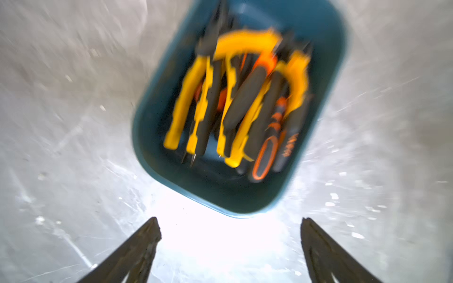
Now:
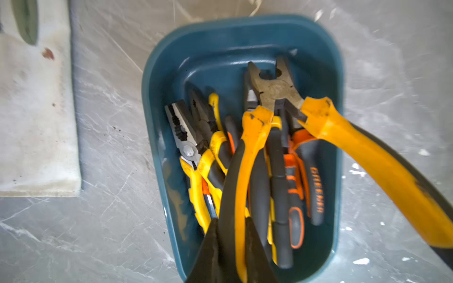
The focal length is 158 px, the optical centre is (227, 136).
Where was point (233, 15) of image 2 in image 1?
out of view
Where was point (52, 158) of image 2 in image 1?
out of view
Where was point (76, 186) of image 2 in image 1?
out of view
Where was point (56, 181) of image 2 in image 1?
out of view
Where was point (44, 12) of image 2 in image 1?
out of view
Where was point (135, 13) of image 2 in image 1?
out of view
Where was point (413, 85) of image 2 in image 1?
hidden
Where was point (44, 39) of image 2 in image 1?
out of view
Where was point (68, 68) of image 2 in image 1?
out of view
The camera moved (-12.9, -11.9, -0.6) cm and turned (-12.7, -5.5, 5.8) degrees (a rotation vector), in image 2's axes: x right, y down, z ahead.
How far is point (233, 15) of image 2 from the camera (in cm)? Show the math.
Same point in image 1: out of view, so can't triangulate
Depth by eye ≈ 17.3 cm
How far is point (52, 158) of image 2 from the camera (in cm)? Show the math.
Same point in image 1: out of view, so can't triangulate
Depth by eye ≈ 18.3 cm
